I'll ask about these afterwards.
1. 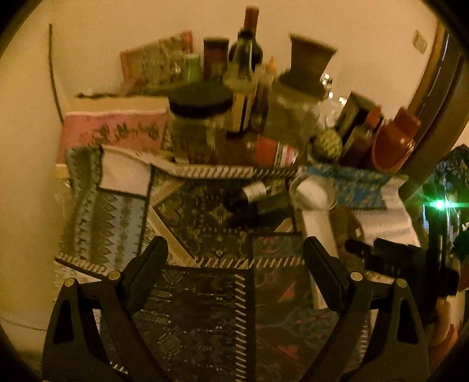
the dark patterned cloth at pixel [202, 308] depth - 18.9 cm
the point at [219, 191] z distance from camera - 29.7 cm
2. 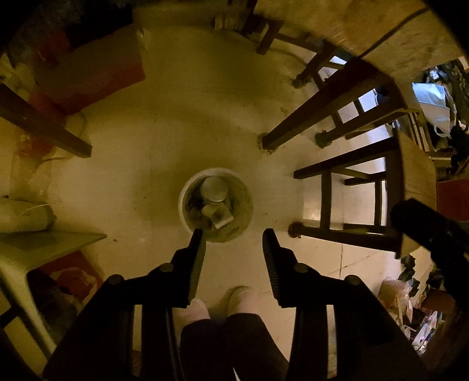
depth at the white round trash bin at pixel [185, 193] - 37.7 cm
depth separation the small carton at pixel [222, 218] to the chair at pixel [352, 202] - 25.1 cm
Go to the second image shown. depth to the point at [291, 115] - 41.5 cm
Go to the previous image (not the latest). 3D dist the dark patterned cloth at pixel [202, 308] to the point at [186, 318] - 2.5 cm
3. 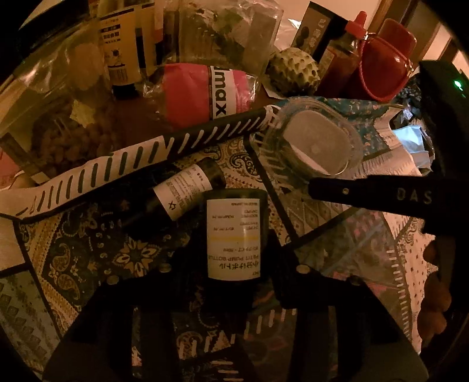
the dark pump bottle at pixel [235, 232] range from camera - 8.9 cm
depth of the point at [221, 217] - 9.1 cm
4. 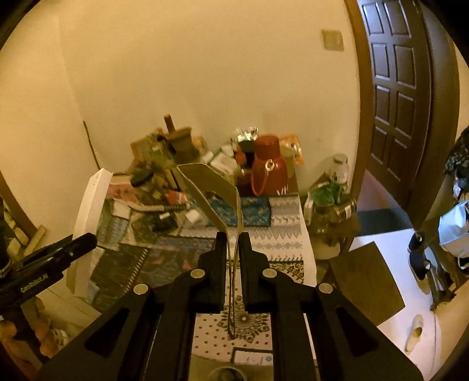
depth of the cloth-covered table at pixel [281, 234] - 42.7 cm
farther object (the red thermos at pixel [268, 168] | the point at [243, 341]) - the red thermos at pixel [268, 168]
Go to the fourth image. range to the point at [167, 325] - 4.7 cm
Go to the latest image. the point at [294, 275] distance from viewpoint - 33.2 cm
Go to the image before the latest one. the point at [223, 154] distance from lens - 15.7 cm
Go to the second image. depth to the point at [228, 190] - 46.1 cm
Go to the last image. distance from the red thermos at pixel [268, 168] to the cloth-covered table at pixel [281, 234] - 16.9 cm
